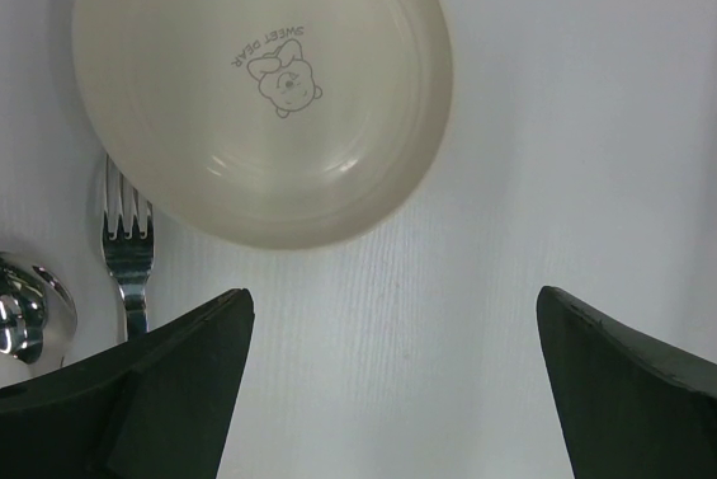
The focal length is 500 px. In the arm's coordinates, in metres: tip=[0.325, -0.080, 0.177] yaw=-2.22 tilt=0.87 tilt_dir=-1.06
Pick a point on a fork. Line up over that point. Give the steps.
Fork: pixel (127, 235)
Going straight down, the gripper lands at: (291, 250)
Error right in the picture: about -0.082 m
Error up in the picture: about 0.012 m
Picture right, in the arm's axes = (cos(yaw), sin(yaw)) = (cos(-2.22), sin(-2.22)) = (-0.605, -0.797)
Picture up, in the arm's axes = (-sin(yaw), cos(yaw)) = (0.797, -0.605)
Move = error right * picture right + error up * picture up = -0.082 * (-0.605, -0.797) + 0.012 * (0.797, -0.605) = (0.059, 0.058) m
Goal = tip + move = (0.325, -0.080) + (0.059, 0.058) = (0.384, -0.022) m
Distance to move = sqrt(0.059^2 + 0.058^2) = 0.083 m
Lined up to begin with (within 0.02 m)? 0.083 >= 0.02, so no
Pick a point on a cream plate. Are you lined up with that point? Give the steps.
Cream plate: pixel (265, 73)
Going straight down, the gripper lands at: (291, 250)
Error right in the picture: about -0.009 m
Error up in the picture: about 0.098 m
Picture right, in the arm's axes = (cos(yaw), sin(yaw)) = (cos(-2.22), sin(-2.22)) = (-0.605, -0.797)
Picture up, in the arm's axes = (-sin(yaw), cos(yaw)) = (0.797, -0.605)
Move = error right * picture right + error up * picture up = -0.009 * (-0.605, -0.797) + 0.098 * (0.797, -0.605) = (0.084, -0.052) m
Goal = tip + move = (0.325, -0.080) + (0.084, -0.052) = (0.409, -0.132) m
Distance to move = sqrt(0.084^2 + (-0.052)^2) = 0.099 m
Lined up (within 0.02 m)? 0.099 >= 0.02, so no
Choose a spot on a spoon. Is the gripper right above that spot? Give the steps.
Spoon: pixel (26, 310)
Going straight down, the gripper lands at: (291, 250)
Error right in the picture: about -0.125 m
Error up in the picture: about -0.021 m
Picture right, in the arm's axes = (cos(yaw), sin(yaw)) = (cos(-2.22), sin(-2.22)) = (-0.605, -0.797)
Picture up, in the arm's axes = (-sin(yaw), cos(yaw)) = (0.797, -0.605)
Move = error right * picture right + error up * picture up = -0.125 * (-0.605, -0.797) + (-0.021) * (0.797, -0.605) = (0.059, 0.112) m
Goal = tip + move = (0.325, -0.080) + (0.059, 0.112) = (0.384, 0.032) m
Distance to move = sqrt(0.059^2 + 0.112^2) = 0.127 m
Lined up (within 0.02 m)? 0.127 >= 0.02, so no
